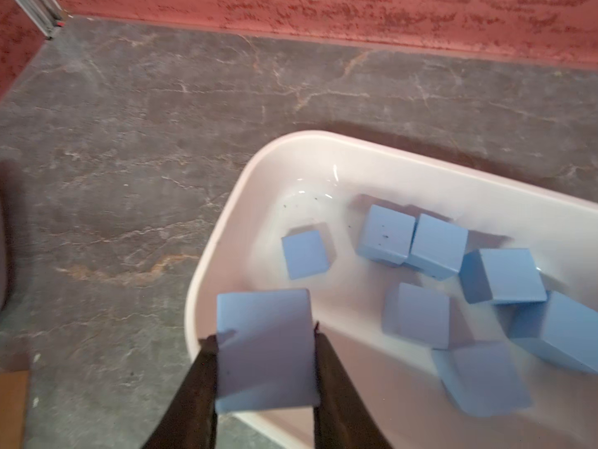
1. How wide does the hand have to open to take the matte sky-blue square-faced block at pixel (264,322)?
That'd be about 2.8 centimeters.
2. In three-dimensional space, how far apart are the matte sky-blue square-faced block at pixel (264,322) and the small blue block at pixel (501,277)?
approx 17.1 centimeters
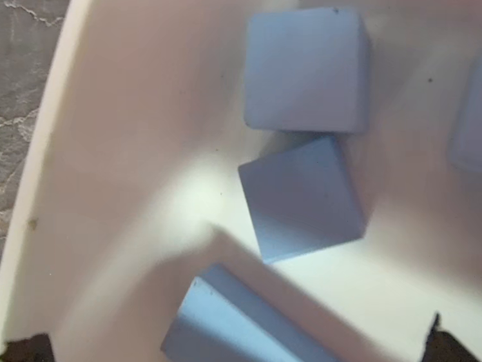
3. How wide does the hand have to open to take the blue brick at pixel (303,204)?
That'd be about 3.1 centimeters.
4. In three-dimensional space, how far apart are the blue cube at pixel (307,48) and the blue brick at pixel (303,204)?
approx 4.2 centimeters
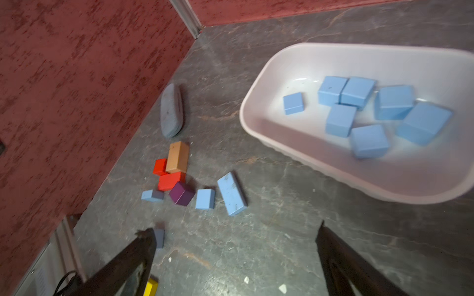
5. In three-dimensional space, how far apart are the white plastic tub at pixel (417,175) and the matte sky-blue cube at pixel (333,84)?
approx 14.4 centimeters
